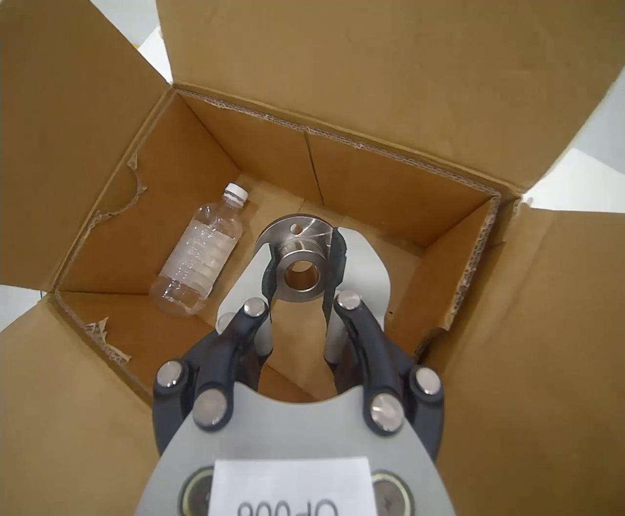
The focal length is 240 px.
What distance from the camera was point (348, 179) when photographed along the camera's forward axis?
21.5cm

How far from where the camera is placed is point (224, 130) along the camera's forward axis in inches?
9.72

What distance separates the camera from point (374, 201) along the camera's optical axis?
229mm

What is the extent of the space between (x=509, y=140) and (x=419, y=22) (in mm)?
76

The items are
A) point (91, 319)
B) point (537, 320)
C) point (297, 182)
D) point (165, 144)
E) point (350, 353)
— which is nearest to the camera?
point (350, 353)

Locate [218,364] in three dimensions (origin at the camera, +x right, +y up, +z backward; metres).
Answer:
(-0.025, -0.033, -0.067)

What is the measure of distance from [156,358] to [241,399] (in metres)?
0.187

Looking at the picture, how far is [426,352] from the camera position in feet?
0.485

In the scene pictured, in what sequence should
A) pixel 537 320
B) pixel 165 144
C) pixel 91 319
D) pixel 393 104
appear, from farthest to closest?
pixel 165 144 > pixel 91 319 > pixel 393 104 > pixel 537 320

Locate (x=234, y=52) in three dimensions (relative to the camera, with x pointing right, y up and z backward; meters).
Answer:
(-0.051, 0.146, -0.165)

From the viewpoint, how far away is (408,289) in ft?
0.886

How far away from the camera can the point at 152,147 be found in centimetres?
22.5

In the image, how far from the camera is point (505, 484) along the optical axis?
83mm

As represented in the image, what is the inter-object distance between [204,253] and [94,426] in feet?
0.625

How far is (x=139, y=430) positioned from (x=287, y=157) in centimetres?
24.8

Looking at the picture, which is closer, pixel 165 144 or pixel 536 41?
pixel 536 41

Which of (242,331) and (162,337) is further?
(162,337)

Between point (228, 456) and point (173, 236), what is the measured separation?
0.294 metres

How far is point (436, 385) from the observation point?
0.065 metres

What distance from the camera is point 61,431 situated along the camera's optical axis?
143 mm

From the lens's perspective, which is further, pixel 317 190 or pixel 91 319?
pixel 317 190

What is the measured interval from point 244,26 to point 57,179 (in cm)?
18.5

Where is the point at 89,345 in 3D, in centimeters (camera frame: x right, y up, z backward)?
(-17.0, -7.5, -17.7)
